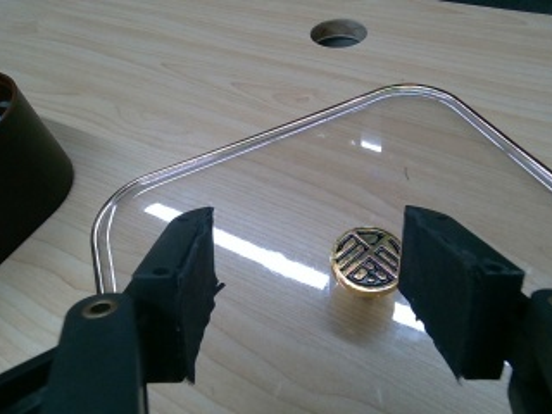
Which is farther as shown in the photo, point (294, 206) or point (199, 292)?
point (294, 206)

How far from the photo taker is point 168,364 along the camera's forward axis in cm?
7.2

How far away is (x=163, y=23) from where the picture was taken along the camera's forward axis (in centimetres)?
37.4

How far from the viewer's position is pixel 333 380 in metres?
0.159

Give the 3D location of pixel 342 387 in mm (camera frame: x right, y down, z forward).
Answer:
(28, 76, 157)

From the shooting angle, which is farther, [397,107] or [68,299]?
[397,107]

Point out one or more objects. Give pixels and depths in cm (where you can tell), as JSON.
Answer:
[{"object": "counter", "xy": [171, 78], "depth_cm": 31.2}, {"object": "glass lid", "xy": [464, 145]}, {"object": "gold knob", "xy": [368, 259], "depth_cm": 16.0}]

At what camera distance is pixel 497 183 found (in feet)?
0.702

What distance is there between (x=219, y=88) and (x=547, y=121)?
23.0cm

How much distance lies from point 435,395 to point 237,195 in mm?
143

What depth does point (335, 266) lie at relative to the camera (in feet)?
0.526

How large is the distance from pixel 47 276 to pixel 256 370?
0.128 m

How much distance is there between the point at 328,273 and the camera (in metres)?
0.190

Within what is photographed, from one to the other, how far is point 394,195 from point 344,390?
0.361 feet

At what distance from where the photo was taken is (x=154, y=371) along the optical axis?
0.239 feet

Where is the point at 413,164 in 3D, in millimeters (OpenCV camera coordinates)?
(84, -26, 229)

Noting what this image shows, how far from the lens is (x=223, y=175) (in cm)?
23.9
